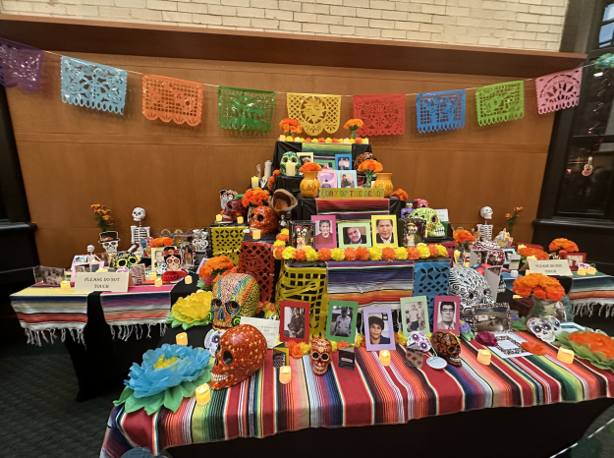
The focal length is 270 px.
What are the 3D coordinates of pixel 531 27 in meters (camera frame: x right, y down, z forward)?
(3.00, -2.69, 3.59)

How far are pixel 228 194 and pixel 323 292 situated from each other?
2.01 meters

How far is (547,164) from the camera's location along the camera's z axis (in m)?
3.85

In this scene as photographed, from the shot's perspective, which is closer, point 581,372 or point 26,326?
point 581,372

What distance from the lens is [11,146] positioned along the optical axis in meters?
3.06

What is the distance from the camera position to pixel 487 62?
3460 mm

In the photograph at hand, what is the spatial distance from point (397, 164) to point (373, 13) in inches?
73.9

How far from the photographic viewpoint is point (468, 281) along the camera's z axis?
6.80ft

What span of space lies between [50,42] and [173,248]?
102 inches

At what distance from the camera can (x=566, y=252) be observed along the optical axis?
3152 mm

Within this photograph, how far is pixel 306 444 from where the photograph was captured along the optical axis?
1.45 metres

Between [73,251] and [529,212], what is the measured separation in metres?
6.39

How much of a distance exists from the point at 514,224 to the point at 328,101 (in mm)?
3244

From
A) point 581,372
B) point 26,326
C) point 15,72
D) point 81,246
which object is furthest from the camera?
point 81,246

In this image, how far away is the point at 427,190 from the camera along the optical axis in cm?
388

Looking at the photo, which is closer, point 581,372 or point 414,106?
point 581,372

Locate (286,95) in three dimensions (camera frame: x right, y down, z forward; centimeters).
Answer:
(-26, -168, 341)

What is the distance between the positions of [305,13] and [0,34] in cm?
322

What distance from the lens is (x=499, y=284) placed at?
2.38 metres

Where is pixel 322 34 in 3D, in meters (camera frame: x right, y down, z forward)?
(0.19, -2.39, 3.32)

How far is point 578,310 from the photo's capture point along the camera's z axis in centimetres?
301

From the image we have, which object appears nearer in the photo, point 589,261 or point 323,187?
point 323,187

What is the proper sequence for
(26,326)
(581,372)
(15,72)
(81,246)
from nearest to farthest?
(581,372) < (26,326) < (15,72) < (81,246)
